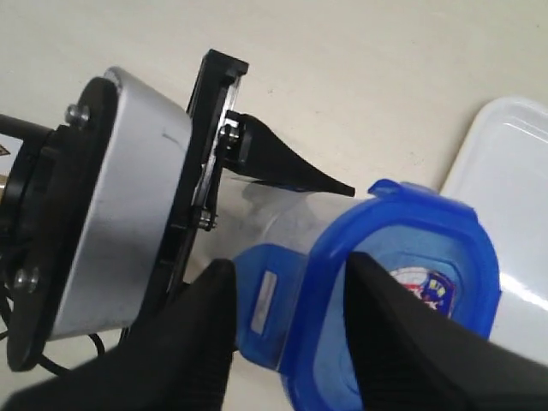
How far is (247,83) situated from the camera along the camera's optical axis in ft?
0.998

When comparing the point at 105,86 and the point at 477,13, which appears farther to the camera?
the point at 477,13

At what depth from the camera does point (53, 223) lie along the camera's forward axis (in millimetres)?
113

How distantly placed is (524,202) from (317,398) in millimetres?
283

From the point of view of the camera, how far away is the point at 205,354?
0.268ft

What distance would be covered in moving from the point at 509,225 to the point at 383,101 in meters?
0.137

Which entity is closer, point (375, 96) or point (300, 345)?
point (300, 345)

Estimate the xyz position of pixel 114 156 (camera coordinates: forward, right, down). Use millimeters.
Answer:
(109, -41, -9)

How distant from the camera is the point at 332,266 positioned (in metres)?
0.114

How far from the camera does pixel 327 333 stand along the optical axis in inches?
4.59

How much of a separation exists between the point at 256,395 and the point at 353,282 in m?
0.229

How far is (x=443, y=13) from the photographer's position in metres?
0.314

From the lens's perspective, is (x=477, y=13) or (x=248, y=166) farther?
(x=477, y=13)

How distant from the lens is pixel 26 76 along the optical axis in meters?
0.289

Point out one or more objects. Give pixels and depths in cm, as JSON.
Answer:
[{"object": "lid", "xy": [428, 283], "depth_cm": 13.1}]

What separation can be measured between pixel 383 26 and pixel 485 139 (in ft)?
0.382

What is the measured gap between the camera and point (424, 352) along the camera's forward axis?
0.220 feet

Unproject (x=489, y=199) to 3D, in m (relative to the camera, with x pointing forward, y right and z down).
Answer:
(0.326, 0.165, 0.007)
